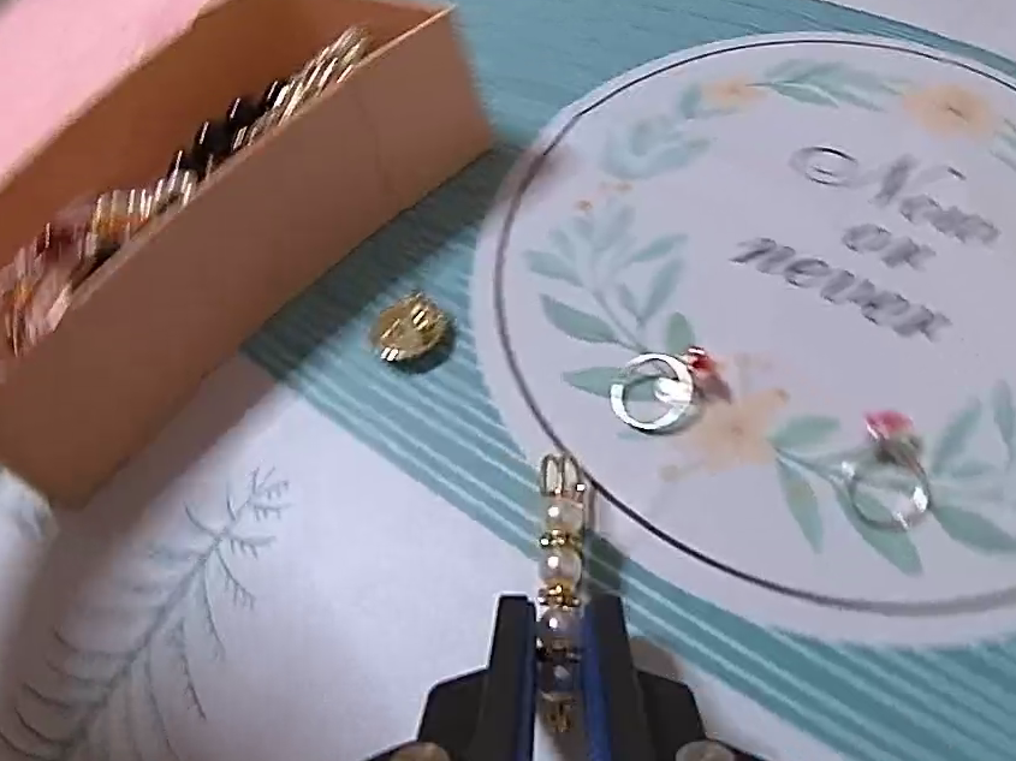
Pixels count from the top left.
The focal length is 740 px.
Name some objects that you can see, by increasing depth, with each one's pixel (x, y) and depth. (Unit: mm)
- silver ring: [672, 378], 160 mm
- gold pendant: [413, 327], 177 mm

